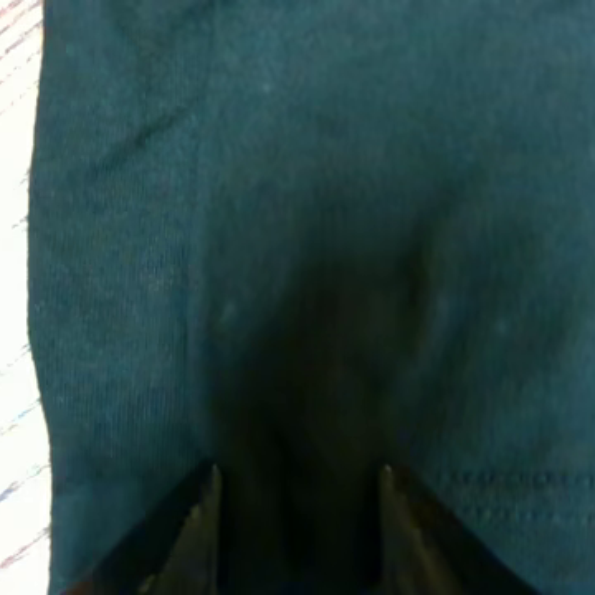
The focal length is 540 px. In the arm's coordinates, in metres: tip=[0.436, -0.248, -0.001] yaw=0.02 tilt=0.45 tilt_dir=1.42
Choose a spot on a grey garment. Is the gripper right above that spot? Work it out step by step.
Grey garment: pixel (533, 166)
Going straight down, the gripper lands at: (298, 492)
Error right in the picture: about 0.041 m
Error up in the picture: about 0.058 m
Picture right, in the arm's axes = (cos(yaw), sin(yaw)) = (cos(0.02), sin(0.02)) = (1.000, 0.020)
Picture up, in the arm's axes = (-sin(yaw), cos(yaw)) = (-0.020, 1.000)
Move = error right * picture right + error up * picture up = 0.041 * (1.000, 0.020) + 0.058 * (-0.020, 1.000) = (0.040, 0.059) m
Target = tip + move = (0.436, -0.248) + (0.040, 0.059) = (0.476, -0.189) m
Length of the move = sqrt(0.040^2 + 0.059^2) = 0.071 m
Lined up (within 0.02 m)? 0.071 >= 0.02, so no
